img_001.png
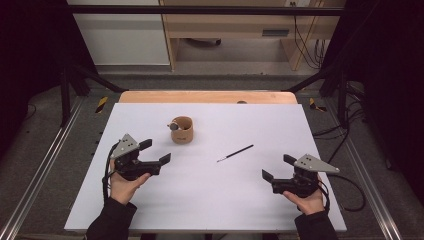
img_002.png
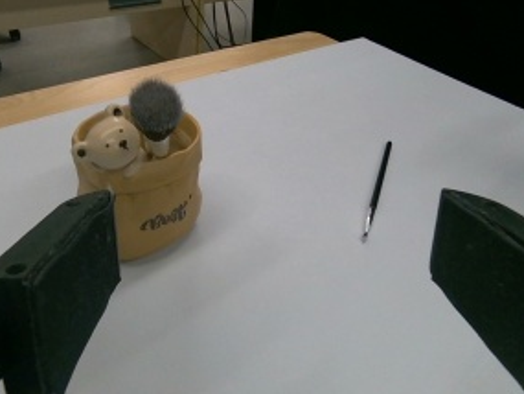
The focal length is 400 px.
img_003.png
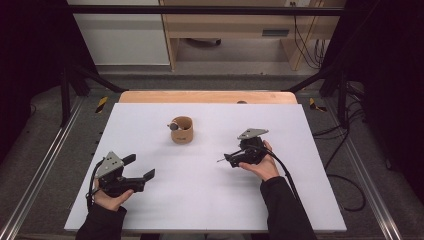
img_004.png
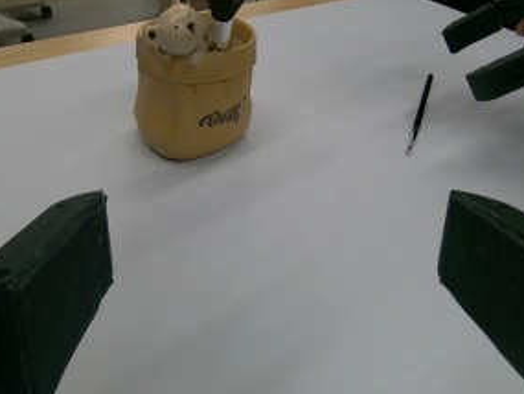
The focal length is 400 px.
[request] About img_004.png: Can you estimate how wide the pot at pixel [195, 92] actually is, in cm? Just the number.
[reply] 7.4
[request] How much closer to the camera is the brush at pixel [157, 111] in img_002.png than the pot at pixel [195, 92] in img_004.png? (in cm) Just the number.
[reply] 7.7
